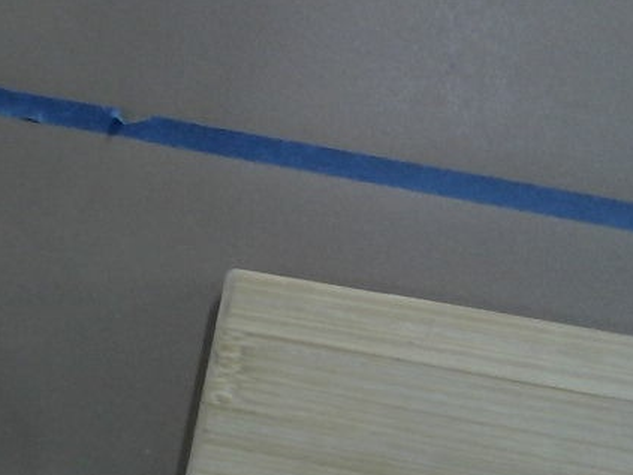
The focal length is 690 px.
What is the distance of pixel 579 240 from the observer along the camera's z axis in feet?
0.793

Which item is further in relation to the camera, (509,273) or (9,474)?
(509,273)

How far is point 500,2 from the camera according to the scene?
0.262 m

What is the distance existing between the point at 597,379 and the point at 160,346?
13.6 centimetres

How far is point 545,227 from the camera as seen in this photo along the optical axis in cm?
24.2

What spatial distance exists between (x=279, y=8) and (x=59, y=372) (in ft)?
0.489

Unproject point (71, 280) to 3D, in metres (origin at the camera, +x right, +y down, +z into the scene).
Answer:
(-0.081, 0.014, 0.224)

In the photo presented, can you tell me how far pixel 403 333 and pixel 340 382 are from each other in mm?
25

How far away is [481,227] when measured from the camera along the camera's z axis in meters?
0.240

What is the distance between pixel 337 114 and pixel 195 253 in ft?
0.229

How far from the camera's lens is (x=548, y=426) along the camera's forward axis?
0.691 feet

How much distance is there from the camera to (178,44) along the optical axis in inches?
9.73

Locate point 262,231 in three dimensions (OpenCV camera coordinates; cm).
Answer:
(-1.8, -0.2, 23.3)

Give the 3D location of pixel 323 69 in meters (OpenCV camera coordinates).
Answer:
(0.002, -0.059, 0.249)

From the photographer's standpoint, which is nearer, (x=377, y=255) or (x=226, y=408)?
(x=226, y=408)

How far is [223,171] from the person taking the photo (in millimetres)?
237

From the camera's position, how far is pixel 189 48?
9.73 inches

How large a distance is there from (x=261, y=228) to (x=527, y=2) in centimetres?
12.9

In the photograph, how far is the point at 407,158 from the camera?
0.244 meters

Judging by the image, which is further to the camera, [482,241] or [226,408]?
[482,241]

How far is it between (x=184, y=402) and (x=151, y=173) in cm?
7.8
